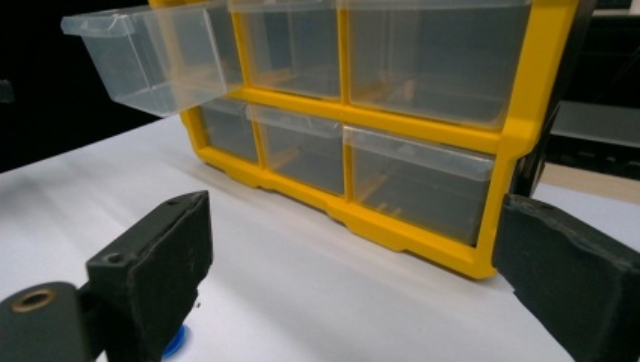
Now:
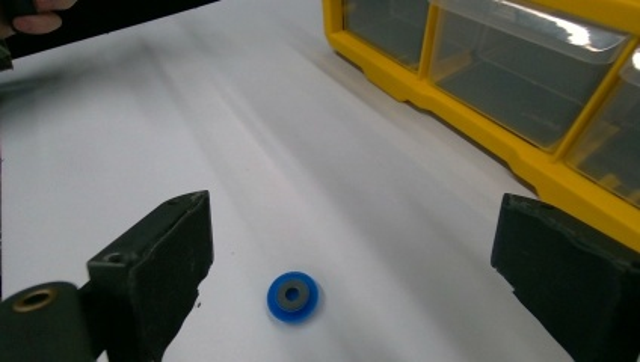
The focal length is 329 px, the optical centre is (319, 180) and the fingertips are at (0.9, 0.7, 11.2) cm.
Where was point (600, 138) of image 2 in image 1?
[375, 183]
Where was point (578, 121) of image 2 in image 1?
[345, 172]
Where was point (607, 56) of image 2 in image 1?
[337, 132]
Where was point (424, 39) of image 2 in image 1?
[256, 142]
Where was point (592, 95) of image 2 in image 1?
[345, 156]
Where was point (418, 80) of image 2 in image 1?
[261, 170]
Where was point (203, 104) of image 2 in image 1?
[80, 215]
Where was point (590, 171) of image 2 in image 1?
[371, 203]
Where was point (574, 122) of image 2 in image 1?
[343, 173]
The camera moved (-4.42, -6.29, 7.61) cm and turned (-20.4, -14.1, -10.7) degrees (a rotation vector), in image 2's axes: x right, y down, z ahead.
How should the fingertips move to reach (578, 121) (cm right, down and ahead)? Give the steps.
Same point in image 1: (345, 172)
Lens distortion: small
With the camera's turn undone = (345, 172) rotated by (20.4, 14.1, 10.7) degrees = (449, 59)
Parallax in x = 449 - 578 = -129 px
Pixels from centre = 449 - 319 = 130 px
Depth = (focal length * move right - pixels from centre * move ahead) / parallax = (329 * (-4.42) - 130 * 7.61) / (-129) = (-1454.18 - 989.3) / (-129) = -2443.48 / (-129) = 18.9 cm
Right of the camera ≈ 15.1 cm
Down from the camera ≈ -3.5 cm
From the fingertips = (right, down, depth) - fingertips = (15.1, -3.5, 18.9) - (0.9, 0.7, 11.2) = (14.2, -4.2, 7.7) cm
Between the fingers? no
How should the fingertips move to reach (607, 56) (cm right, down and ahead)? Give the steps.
Same point in image 1: (337, 132)
Lens distortion: small
With the camera's turn undone = (337, 132) rotated by (20.4, 14.1, 10.7) degrees = (452, 7)
Parallax in x = 452 - 607 = -155 px
Pixels from centre = 452 - 319 = 133 px
Depth = (focal length * move right - pixels from centre * move ahead) / parallax = (329 * (-4.42) - 133 * 7.61) / (-155) = (-1454.18 - 1012.13) / (-155) = -2466.31 / (-155) = 15.9 cm
Right of the camera = (x - centre x) * depth / focal length = (607 - 319) * 15.9 / 329 = 13.9 cm
Down from the camera = (y - centre y) * depth / focal length = (56 - 180) * 15.9 / 329 = -6.0 cm
From the fingertips = (right, down, depth) - fingertips = (13.9, -6.0, 15.9) - (0.9, 0.7, 11.2) = (13.0, -6.7, 4.7) cm
Between the fingers? no
